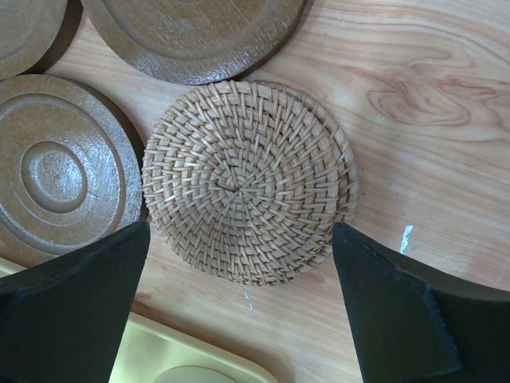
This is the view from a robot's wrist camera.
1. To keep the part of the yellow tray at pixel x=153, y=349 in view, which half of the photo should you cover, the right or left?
right
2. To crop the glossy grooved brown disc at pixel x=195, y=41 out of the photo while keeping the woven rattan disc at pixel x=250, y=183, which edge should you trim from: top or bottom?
top
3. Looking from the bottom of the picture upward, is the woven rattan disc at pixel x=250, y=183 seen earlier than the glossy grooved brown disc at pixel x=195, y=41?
yes
